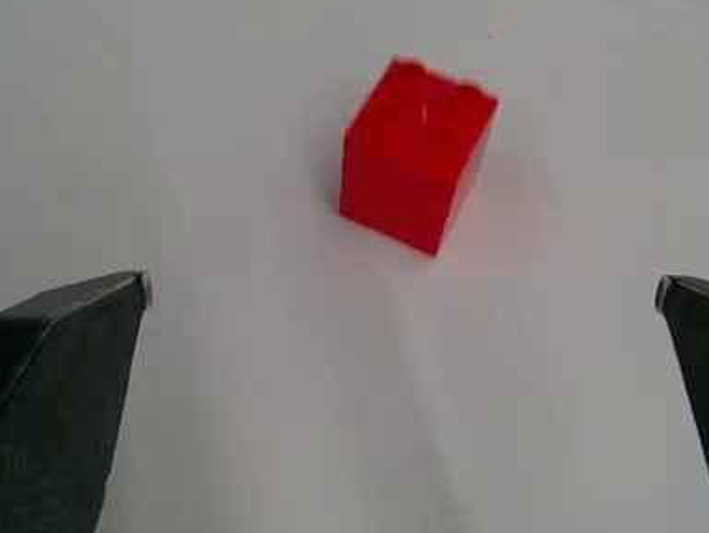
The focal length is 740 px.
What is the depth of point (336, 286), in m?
0.204
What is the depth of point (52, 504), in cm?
7.0
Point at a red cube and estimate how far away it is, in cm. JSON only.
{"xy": [418, 151], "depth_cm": 18.4}
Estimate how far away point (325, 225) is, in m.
0.216
